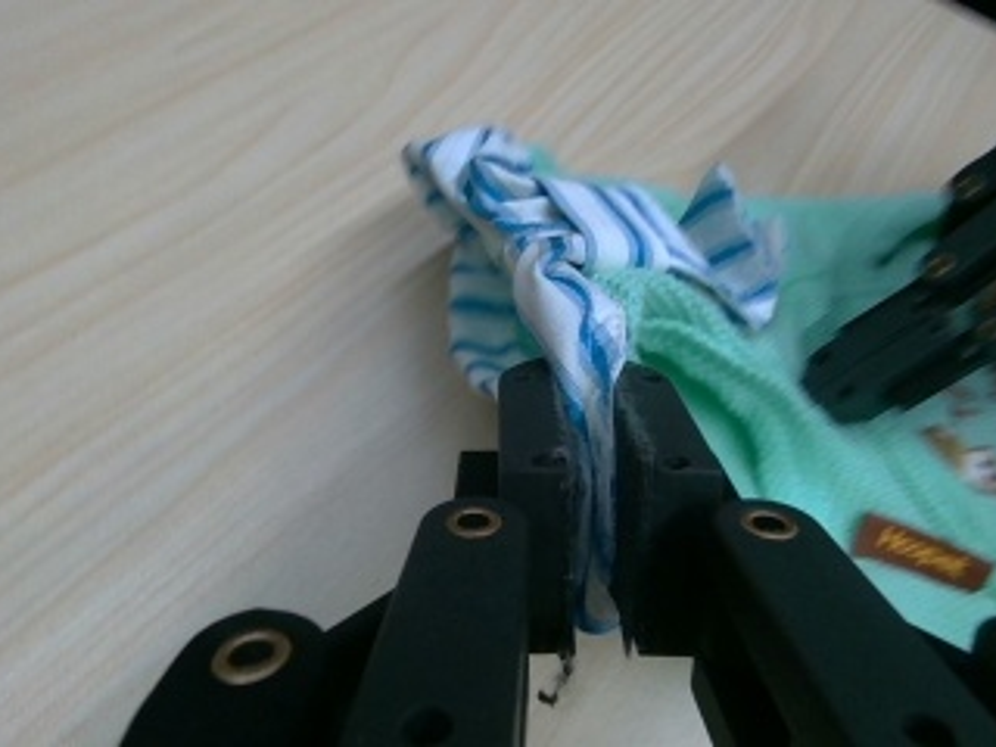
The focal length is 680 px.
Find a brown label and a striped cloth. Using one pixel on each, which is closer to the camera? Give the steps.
Brown label: pixel (888, 543), depth ≈ 17.1 cm
Striped cloth: pixel (558, 319), depth ≈ 10.2 cm
Comparison: 10.2 < 17.1
Answer: striped cloth
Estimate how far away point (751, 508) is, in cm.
7.3
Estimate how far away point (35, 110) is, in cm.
21.4
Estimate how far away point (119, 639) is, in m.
0.142
